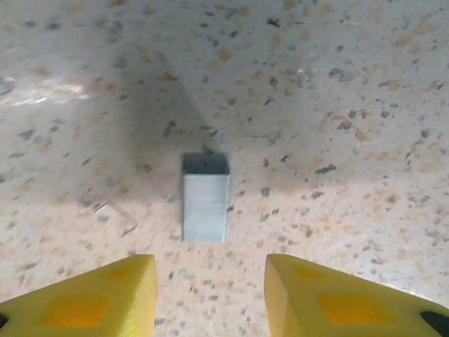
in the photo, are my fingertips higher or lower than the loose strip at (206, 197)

lower

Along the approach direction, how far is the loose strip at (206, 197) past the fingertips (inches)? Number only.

0.7

